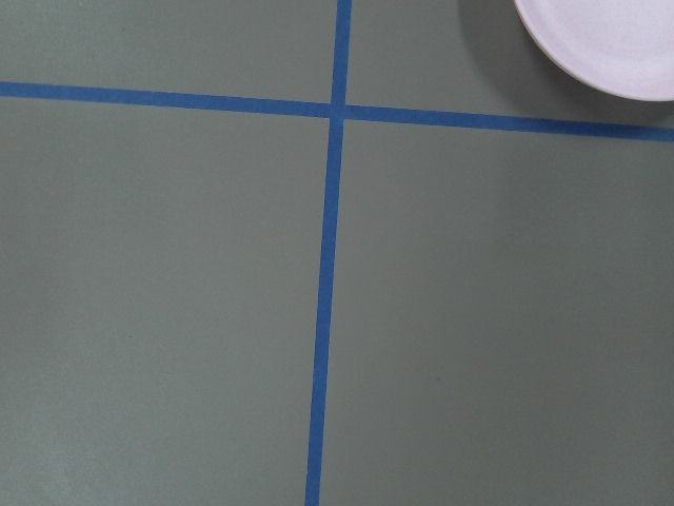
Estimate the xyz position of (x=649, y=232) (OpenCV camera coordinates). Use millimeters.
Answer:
(223, -16, 348)

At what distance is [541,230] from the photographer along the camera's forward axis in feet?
1.140

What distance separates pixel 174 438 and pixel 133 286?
0.112 meters

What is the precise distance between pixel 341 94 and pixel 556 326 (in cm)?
22.5

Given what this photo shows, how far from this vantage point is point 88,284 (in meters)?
0.346

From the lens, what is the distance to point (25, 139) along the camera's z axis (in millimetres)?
343

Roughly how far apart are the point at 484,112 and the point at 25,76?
324mm

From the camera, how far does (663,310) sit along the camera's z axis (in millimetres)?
350

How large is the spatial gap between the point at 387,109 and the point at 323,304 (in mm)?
145

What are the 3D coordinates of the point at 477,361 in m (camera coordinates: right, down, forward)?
(0.101, 0.076, 0.350)

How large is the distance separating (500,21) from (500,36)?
1.0cm

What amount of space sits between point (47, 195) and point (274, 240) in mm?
163

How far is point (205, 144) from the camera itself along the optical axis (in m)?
0.344

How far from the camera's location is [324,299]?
34.8 cm

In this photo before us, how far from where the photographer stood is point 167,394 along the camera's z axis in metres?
0.349

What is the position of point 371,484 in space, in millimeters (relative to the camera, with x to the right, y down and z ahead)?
(25, 165, 352)

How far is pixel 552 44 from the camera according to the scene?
0.326 m

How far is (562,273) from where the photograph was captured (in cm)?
34.8
